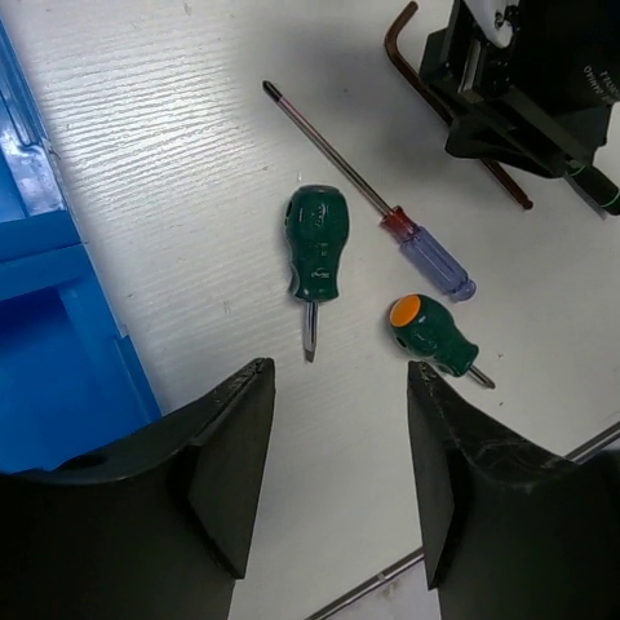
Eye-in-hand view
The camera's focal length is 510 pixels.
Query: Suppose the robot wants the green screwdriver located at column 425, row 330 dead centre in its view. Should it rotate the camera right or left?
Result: right
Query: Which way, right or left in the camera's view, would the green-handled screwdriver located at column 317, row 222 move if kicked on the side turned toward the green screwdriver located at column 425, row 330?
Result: left
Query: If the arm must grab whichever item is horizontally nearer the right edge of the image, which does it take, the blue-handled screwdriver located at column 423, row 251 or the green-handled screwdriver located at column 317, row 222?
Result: the blue-handled screwdriver
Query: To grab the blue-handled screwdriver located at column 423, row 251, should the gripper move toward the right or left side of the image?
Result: right
